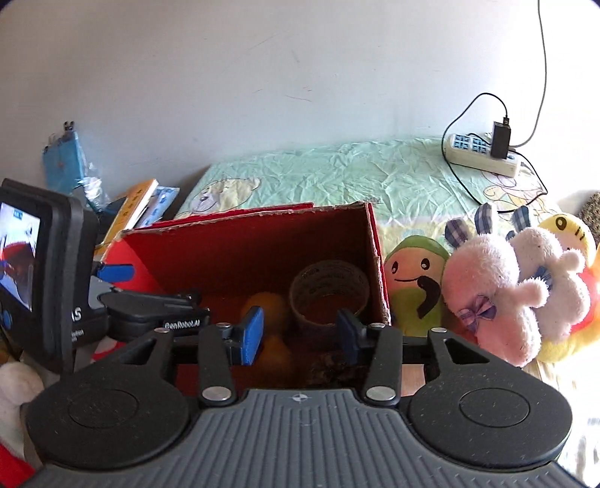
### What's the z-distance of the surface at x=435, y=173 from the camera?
I'd say 47.8 cm.

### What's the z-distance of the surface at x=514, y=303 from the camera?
I'd say 17.0 cm.

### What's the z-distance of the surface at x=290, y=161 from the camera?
I'd say 60.7 cm.

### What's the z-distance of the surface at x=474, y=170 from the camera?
I'd say 46.6 cm.

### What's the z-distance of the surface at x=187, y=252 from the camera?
I'd say 30.3 cm.

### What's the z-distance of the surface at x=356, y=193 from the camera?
I'd say 47.7 cm.

